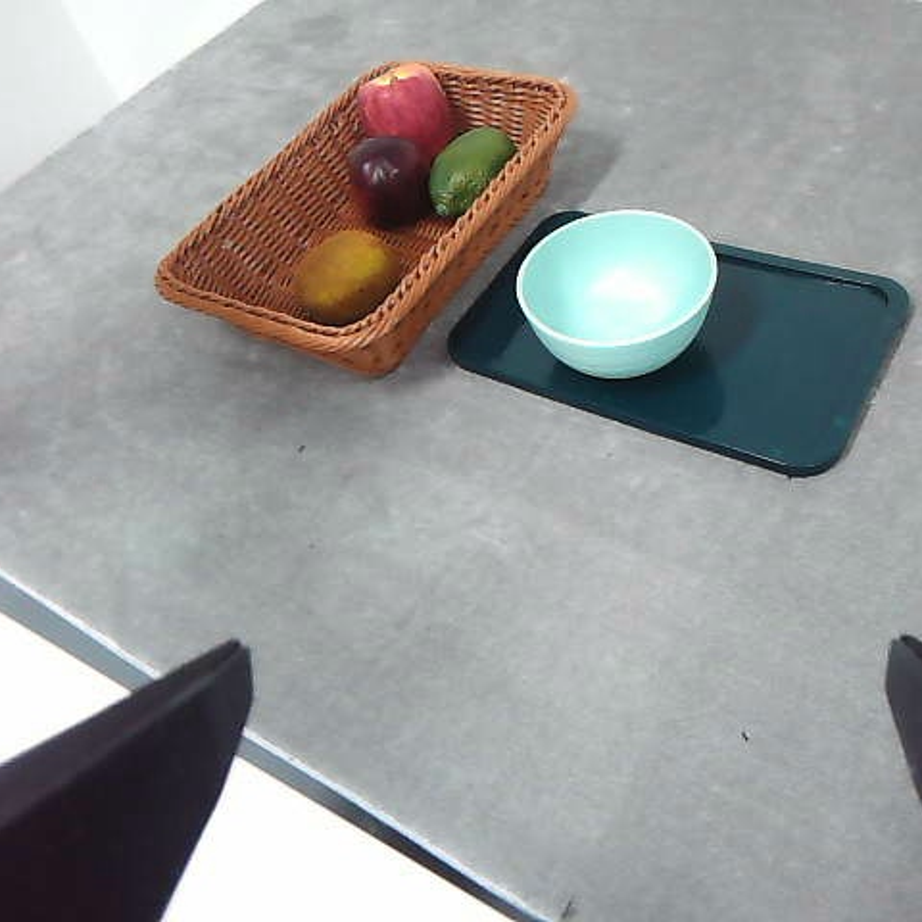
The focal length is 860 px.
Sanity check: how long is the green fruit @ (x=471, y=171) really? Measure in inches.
3.0
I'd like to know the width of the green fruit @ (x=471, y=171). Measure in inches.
1.6
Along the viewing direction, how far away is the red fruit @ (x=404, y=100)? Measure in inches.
25.5
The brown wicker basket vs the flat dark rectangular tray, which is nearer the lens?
flat dark rectangular tray
